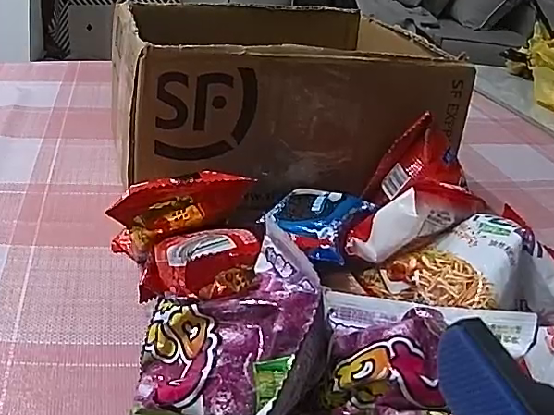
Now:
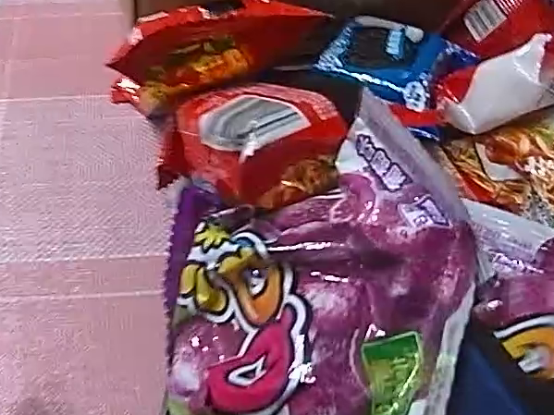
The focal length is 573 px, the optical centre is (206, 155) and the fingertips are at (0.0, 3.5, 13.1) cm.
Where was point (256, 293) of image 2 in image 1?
[191, 338]
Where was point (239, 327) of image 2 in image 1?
[181, 362]
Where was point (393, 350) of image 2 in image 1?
[275, 366]
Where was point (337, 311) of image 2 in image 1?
[237, 341]
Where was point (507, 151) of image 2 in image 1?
[400, 270]
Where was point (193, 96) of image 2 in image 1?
[165, 238]
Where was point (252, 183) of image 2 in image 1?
[193, 278]
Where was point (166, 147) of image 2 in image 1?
[146, 273]
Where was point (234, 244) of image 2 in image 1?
[179, 306]
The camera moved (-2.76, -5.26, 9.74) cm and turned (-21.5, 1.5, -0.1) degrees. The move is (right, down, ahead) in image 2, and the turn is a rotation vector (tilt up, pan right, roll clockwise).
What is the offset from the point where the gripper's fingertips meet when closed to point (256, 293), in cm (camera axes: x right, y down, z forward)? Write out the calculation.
Same point in image 1: (191, 338)
Lens distortion: small
Corrected for the turn = (191, 338) rotated by (21.5, -1.5, 0.1) degrees = (177, 117)
Disparity in y = 117 - 293 = -176 px
Pixels from centre = 117 - 155 = -38 px
Depth = (focal length * move down - pixels from centre * move ahead) / disparity = (573 * (-5.26) - (-38) * 9.74) / (-176) = (-3013.98 - (-370.12)) / (-176) = -2643.86 / (-176) = 15.0 cm
Right of the camera = (x - centre x) * depth / focal length = (256 - 206) * 15.0 / 573 = 1.3 cm
Down from the camera = (y - centre y) * depth / focal length = (293 - 155) * 15.0 / 573 = 3.6 cm
From the fingertips = (right, down, depth) - fingertips = (1.3, 3.6, 15.0) - (0.0, 3.5, 13.1) = (1.3, 0.1, 1.9) cm
Between the fingers? no
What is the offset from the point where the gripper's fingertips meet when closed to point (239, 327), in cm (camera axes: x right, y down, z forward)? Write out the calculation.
Same point in image 1: (181, 362)
Lens distortion: small
Corrected for the turn = (181, 362) rotated by (21.5, -1.5, 0.1) degrees = (168, 139)
Disparity in y = 139 - 327 = -188 px
Pixels from centre = 139 - 155 = -16 px
Depth = (focal length * move down - pixels from centre * move ahead) / disparity = (573 * (-5.26) - (-16) * 9.74) / (-188) = (-3013.98 - (-155.84)) / (-188) = -2858.14 / (-188) = 15.2 cm
Right of the camera = (x - centre x) * depth / focal length = (239 - 206) * 15.2 / 573 = 0.9 cm
Down from the camera = (y - centre y) * depth / focal length = (327 - 155) * 15.2 / 573 = 4.6 cm
From the fingertips = (right, down, depth) - fingertips = (0.9, 4.6, 15.2) - (0.0, 3.5, 13.1) = (0.9, 1.1, 2.1) cm
Between the fingers? no
